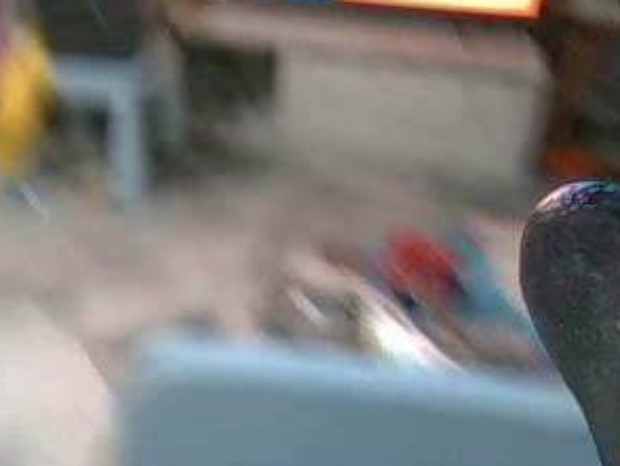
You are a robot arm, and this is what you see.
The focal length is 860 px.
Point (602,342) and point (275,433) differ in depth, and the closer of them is point (602,342).
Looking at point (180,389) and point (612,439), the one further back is point (180,389).
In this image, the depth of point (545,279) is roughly 10.6 centimetres.
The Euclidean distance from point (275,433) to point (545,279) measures 36.9 centimetres.
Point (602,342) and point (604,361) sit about 0.2 centimetres from each other.
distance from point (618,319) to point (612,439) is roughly 1.5 centimetres
